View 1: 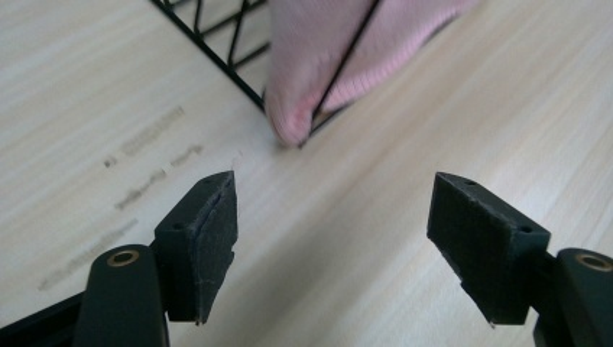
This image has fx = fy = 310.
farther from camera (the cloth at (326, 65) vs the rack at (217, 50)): the rack
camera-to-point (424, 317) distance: 15.0 cm
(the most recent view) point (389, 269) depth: 15.7 cm
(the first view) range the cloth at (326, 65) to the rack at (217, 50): 9.5 cm
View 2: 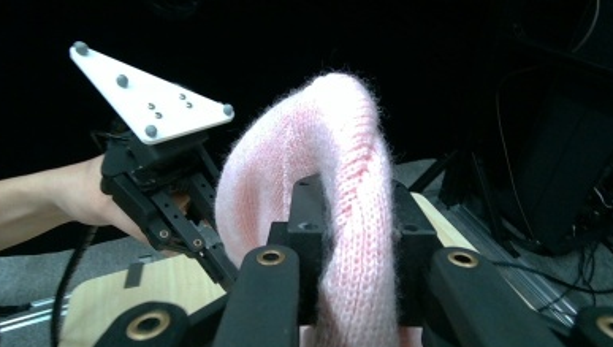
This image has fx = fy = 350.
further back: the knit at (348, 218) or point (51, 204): point (51, 204)
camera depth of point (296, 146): 9.7 cm
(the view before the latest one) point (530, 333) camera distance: 14.9 cm
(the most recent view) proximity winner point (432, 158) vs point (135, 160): point (135, 160)
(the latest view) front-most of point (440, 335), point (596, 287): point (440, 335)
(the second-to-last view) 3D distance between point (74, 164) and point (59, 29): 9.6 cm
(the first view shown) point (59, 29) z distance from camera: 19.5 cm
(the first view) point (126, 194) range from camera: 16.1 cm
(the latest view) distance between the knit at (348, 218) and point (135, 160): 20.1 cm
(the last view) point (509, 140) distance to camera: 137.3 cm
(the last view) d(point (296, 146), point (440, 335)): 5.8 cm
